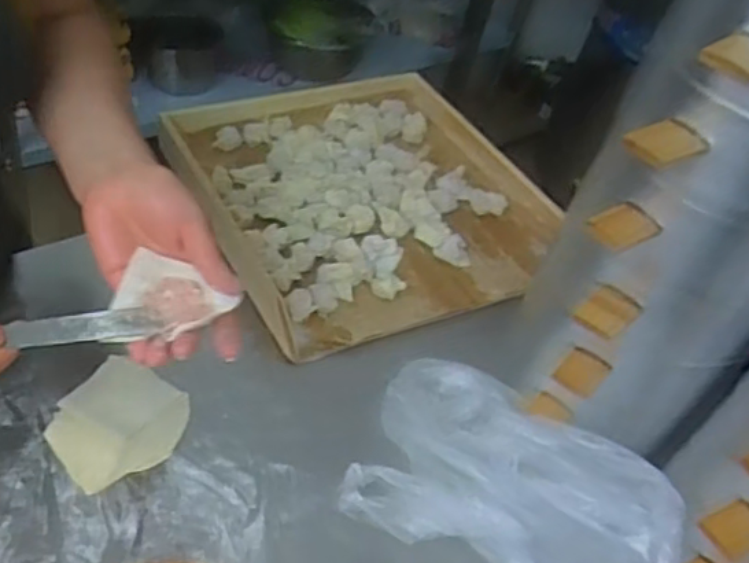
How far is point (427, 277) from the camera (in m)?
0.881
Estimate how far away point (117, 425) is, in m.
0.654
